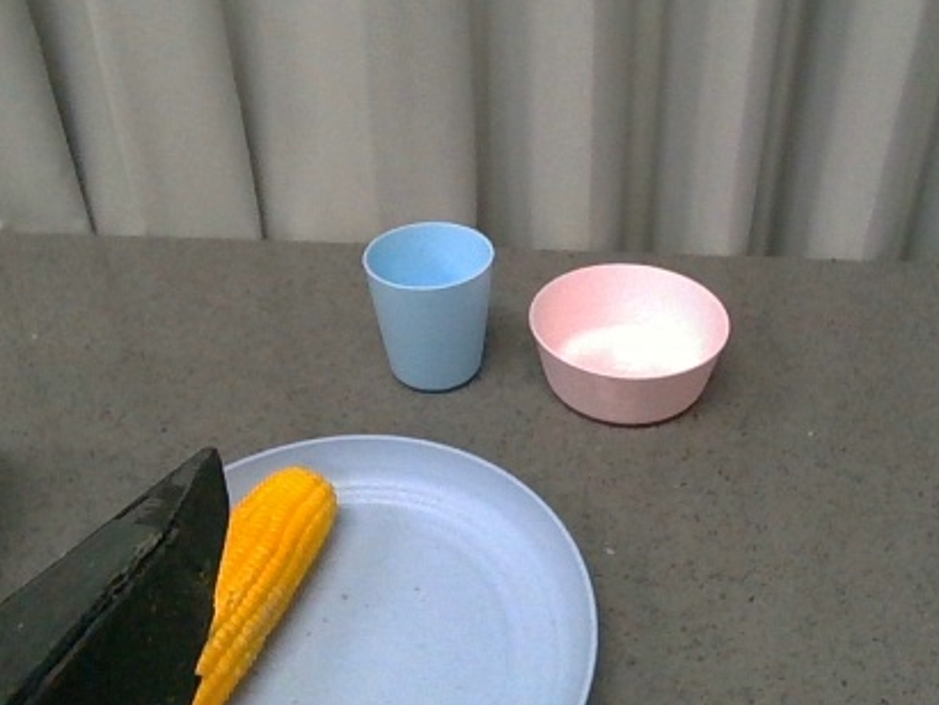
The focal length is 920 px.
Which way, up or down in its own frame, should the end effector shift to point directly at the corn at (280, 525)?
down
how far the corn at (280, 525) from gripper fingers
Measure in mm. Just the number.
341
